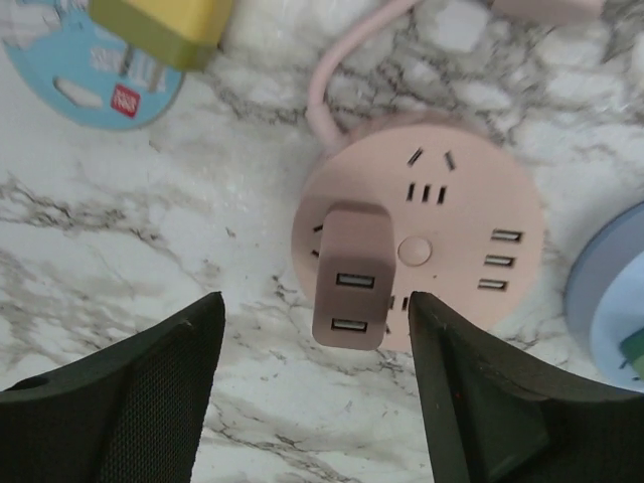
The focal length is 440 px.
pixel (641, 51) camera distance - 17.1 centimetres.
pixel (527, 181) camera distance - 17.0 centimetres.
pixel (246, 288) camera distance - 23.7 centimetres.
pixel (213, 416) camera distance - 28.1 centimetres.
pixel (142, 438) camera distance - 8.5 centimetres.
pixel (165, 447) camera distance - 9.6 centimetres.
